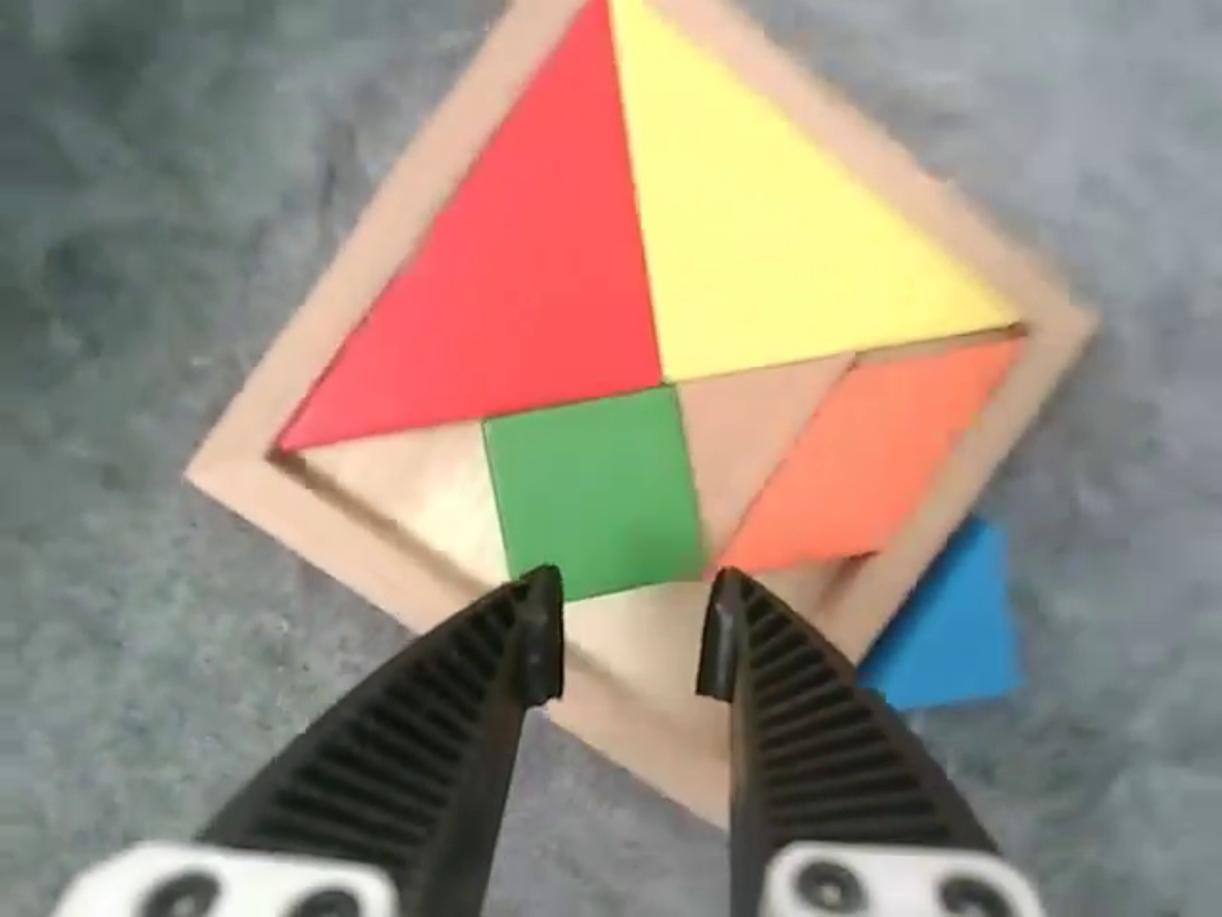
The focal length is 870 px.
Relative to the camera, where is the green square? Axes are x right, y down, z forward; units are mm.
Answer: [-2, 5, 165]
